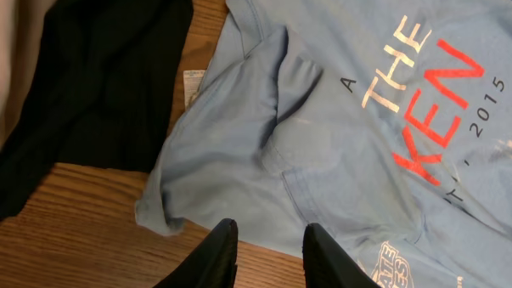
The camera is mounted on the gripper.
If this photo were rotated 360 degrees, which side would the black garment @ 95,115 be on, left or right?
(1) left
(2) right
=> 1
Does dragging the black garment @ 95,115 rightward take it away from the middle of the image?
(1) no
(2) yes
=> 1
